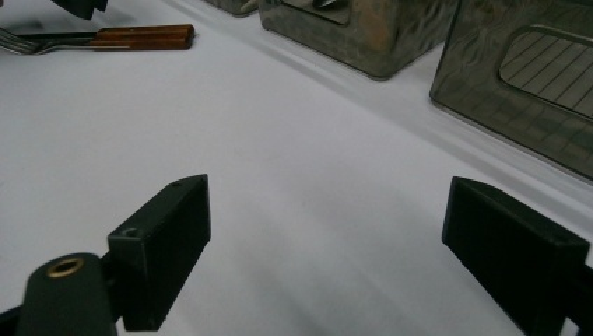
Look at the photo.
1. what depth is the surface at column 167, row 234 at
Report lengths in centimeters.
Approximately 7.0 centimeters.
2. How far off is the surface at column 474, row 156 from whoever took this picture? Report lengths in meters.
Approximately 0.167 meters.
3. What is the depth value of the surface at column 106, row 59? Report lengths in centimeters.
Approximately 28.1 centimeters.
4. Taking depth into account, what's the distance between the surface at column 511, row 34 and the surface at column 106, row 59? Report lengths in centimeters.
Approximately 31.3 centimeters.
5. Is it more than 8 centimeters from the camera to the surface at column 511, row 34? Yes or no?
Yes.
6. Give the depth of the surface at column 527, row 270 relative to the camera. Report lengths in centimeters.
Approximately 6.6 centimeters.
